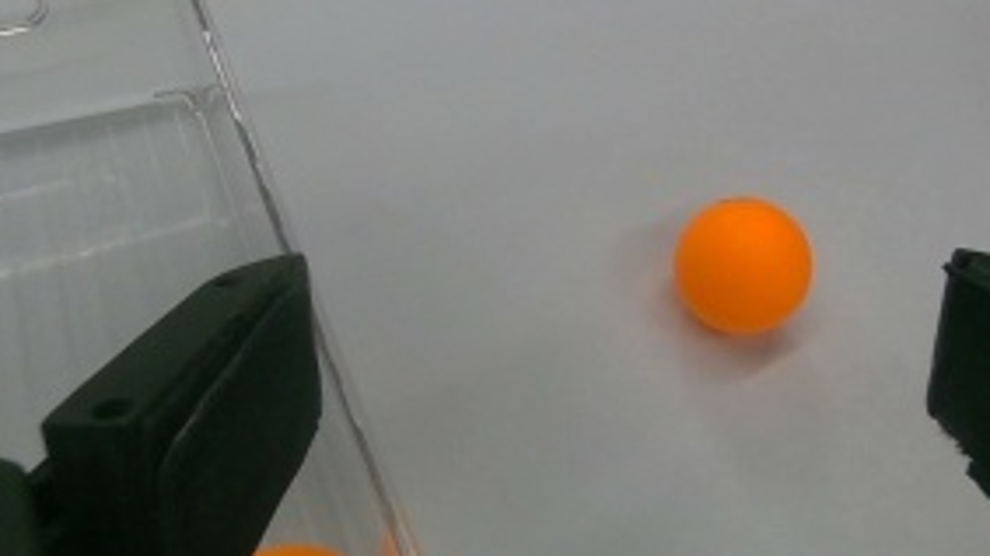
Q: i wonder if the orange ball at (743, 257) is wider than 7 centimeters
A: no
